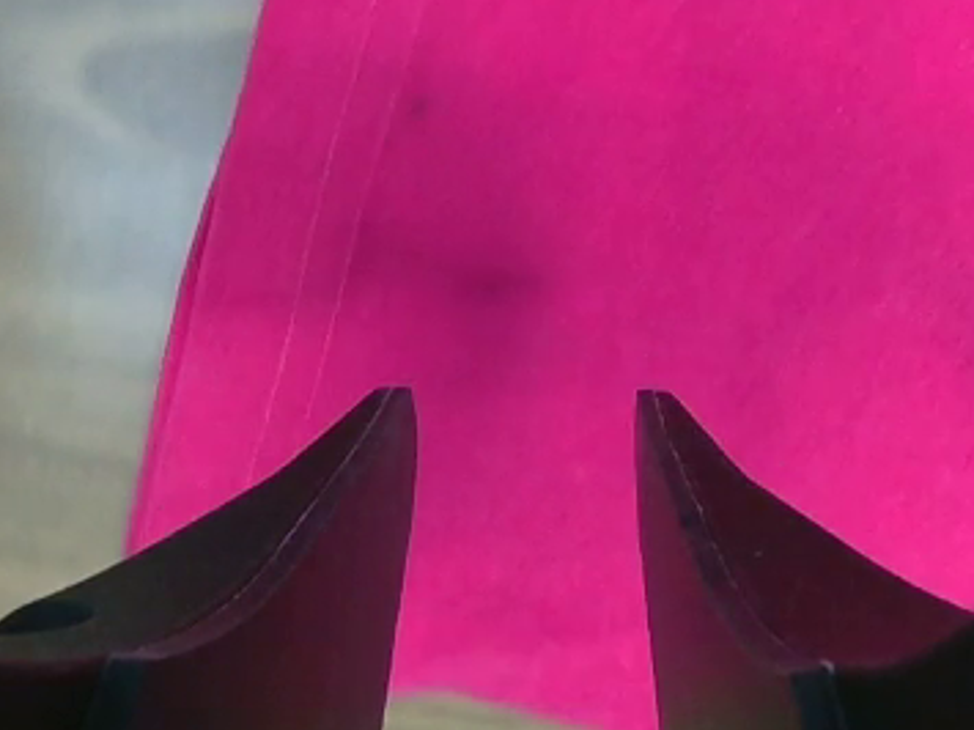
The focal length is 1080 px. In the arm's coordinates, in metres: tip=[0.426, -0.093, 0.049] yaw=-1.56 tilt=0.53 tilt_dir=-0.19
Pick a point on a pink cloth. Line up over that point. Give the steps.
Pink cloth: at (873, 34)
Spot straight below the gripper: (506, 329)
Gap right in the picture ~ 0.058 m
Gap up in the picture ~ 0.047 m
Picture right, in the arm's axes = (cos(yaw), sin(yaw)) = (cos(-1.56), sin(-1.56)) = (0.011, -1.000)
Picture up, in the arm's axes = (-sin(yaw), cos(yaw)) = (1.000, 0.011)
Move = gap right * picture right + gap up * picture up = 0.058 * (0.011, -1.000) + 0.047 * (1.000, 0.011) = (0.048, -0.057) m
Goal = tip + move = (0.426, -0.093) + (0.048, -0.057) = (0.474, -0.150) m
Distance to move = sqrt(0.048**2 + (-0.057)**2) = 0.075 m
Lined up to begin with (within 0.02 m)? 0.075 >= 0.02, so no
